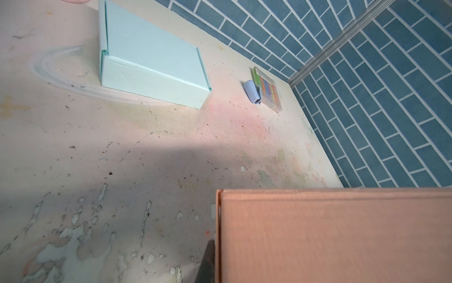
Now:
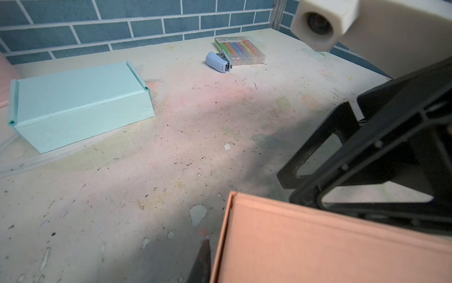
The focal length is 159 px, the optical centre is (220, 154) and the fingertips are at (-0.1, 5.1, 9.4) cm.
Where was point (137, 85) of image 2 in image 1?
[204, 81]
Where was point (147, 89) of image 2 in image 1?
[210, 89]
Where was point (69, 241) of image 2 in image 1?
[123, 186]
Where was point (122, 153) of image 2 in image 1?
[171, 129]
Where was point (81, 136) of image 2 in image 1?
[141, 92]
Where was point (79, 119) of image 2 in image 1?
[152, 81]
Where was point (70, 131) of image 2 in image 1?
[139, 85]
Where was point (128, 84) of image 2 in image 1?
[196, 75]
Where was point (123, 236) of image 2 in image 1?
[164, 202]
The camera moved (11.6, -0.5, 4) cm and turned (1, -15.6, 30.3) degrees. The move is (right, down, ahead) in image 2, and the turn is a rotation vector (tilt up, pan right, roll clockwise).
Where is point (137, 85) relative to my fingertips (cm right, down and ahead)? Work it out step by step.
Match in image 1: (204, 81)
Lens distortion: small
Without the rotation = (204, 81) rotated by (-1, 15.6, -30.3) degrees = (212, 92)
Shift in x = 212 − 137 = 75 px
Pixels from centre = 212 − 220 = -8 px
Depth = (focal length × move right − pixels from centre × move ahead) / shift = (159 × 11.6 − (-8) × 4) / 75 = (1844.4 − (-32)) / 75 = 1876.4 / 75 = 25.0 cm
Right of the camera ≈ -13.0 cm
Down from the camera ≈ -10.1 cm
From the fingertips = (right, down, depth) − fingertips = (-13.0, -10.1, 25.0) − (-0.1, 5.1, 9.4) = (-12.9, -15.2, 15.6) cm
Between the fingers? no
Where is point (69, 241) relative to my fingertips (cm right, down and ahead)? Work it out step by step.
Match in image 1: (123, 186)
Lens distortion: small
Without the rotation = (123, 186) rotated by (-1, 15.6, -30.3) degrees = (199, 216)
Shift in x = 199 − 69 = 130 px
Pixels from centre = 199 − 220 = -21 px
Depth = (focal length × move right − pixels from centre × move ahead) / shift = (159 × 11.6 − (-21) × 4) / 130 = (1844.4 − (-84)) / 130 = 1928.4 / 130 = 14.8 cm
Right of the camera ≈ -14.1 cm
Down from the camera ≈ 7.6 cm
From the fingertips = (right, down, depth) − fingertips = (-14.1, 7.6, 14.8) − (-0.1, 5.1, 9.4) = (-14.0, 2.5, 5.4) cm
Between the fingers? no
